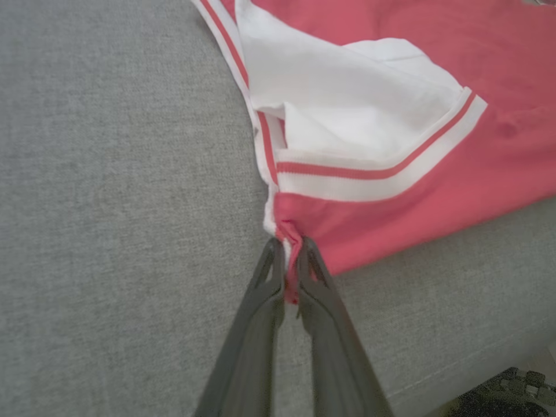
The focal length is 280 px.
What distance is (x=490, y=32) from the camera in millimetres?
243

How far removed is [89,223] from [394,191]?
0.125 m

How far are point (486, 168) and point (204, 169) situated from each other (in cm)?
16.1

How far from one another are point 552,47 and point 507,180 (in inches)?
9.50

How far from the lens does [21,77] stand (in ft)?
0.407

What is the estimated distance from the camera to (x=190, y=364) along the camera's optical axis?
0.104 meters

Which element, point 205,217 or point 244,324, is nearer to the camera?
point 244,324

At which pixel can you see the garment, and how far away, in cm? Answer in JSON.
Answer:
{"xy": [441, 174], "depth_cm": 14.5}

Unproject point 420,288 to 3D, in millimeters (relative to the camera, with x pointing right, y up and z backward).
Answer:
(73, -41, -139)

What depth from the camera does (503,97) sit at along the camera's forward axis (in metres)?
0.204

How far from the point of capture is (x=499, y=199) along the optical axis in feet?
0.508

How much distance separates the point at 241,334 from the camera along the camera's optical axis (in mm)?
65

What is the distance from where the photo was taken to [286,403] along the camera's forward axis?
0.358 feet

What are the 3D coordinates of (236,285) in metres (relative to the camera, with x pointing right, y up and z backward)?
(-0.017, -0.032, -0.116)

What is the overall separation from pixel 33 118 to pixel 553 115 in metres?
0.329

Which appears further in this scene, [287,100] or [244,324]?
[287,100]

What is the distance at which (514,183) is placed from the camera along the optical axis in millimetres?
164

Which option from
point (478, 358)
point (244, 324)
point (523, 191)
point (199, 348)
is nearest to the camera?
point (244, 324)
